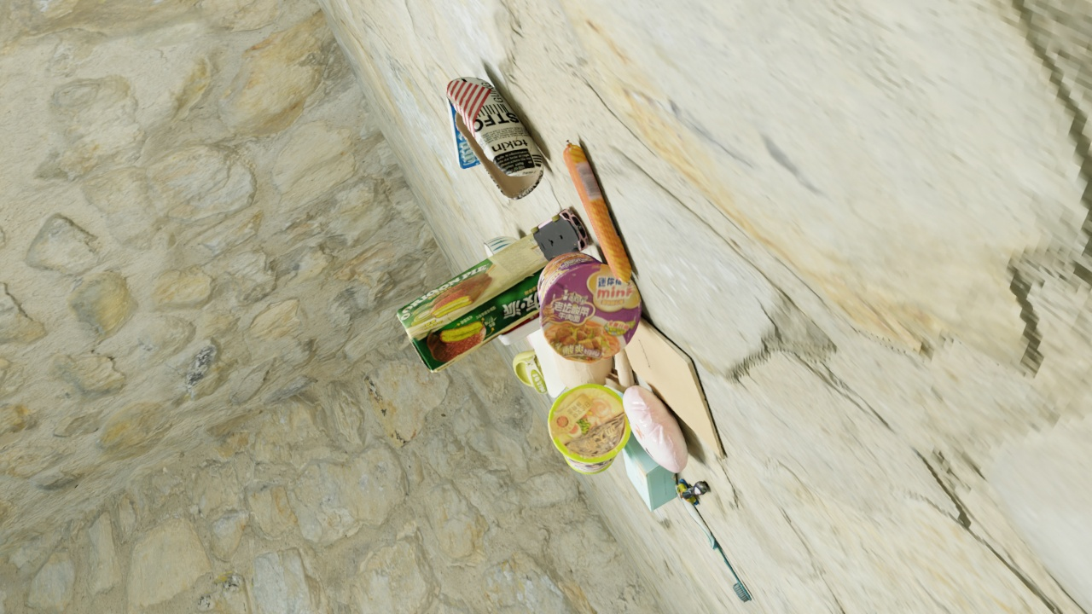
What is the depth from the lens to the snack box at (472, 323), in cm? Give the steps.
Edge pixels: (414, 349), (537, 272)
Actual size across the line of sight ≈ 19.6 cm
Apparent size = √((537 - 414)² + (349 - 272)²) = 145 px
Focal length ≈ 780 px
Depth = focal length × actual size / apparent size = 780 × 19.6 / 145 = 105.4 cm
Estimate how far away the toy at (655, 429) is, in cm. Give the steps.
Edge pixels: (626, 388), (684, 468)
Actual size across the line of sight ≈ 12.6 cm
Apparent size = √((684 - 626)² + (468 - 388)²) = 99 px
Depth = focal length × actual size / apparent size = 780 × 12.6 / 99 = 99.3 cm
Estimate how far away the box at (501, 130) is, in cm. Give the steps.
Edge pixels: (447, 84), (532, 190)
Actual size across the line of sight ≈ 16.1 cm
Apparent size = √((532 - 447)² + (190 - 84)²) = 136 px
Depth = focal length × actual size / apparent size = 780 × 16.1 / 136 = 92.3 cm
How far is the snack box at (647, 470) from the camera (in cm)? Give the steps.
Edge pixels: (629, 437), (670, 501)
Actual size across the line of sight ≈ 11.5 cm
Apparent size = √((670 - 629)² + (501 - 437)²) = 76 px
Depth = focal length × actual size / apparent size = 780 × 11.5 / 76 = 118.0 cm
